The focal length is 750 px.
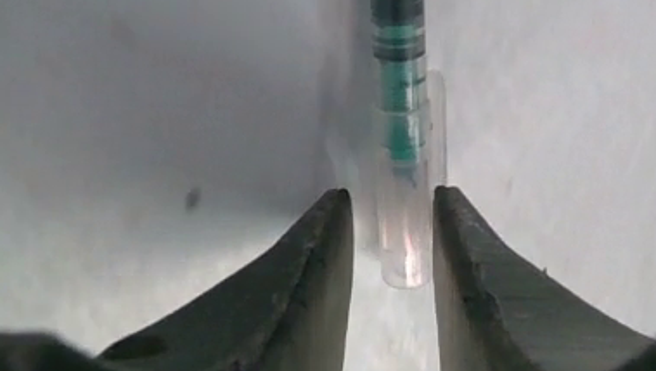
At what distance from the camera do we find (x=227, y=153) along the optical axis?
14.1 centimetres

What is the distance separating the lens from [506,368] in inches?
2.50

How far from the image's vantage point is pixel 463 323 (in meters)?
0.093

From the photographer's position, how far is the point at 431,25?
139mm

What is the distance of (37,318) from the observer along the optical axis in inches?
5.83

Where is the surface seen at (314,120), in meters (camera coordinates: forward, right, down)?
(0.143, -0.002, -0.013)

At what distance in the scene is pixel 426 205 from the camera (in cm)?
15.6

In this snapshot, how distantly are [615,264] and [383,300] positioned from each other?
2.37 inches

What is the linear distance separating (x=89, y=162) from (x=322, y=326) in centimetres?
5.1

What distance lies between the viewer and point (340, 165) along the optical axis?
0.488 ft

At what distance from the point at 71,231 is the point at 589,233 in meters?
0.114

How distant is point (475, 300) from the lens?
0.088m

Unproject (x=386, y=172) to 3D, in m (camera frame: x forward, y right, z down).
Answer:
(0.151, 0.012, -0.003)

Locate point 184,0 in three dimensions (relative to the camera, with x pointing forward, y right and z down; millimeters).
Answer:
(126, -24, -32)

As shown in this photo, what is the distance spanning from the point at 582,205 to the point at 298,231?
0.267 ft

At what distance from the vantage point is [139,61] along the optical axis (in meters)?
0.129

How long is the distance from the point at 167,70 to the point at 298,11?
0.083 ft

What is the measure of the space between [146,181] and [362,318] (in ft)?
0.190
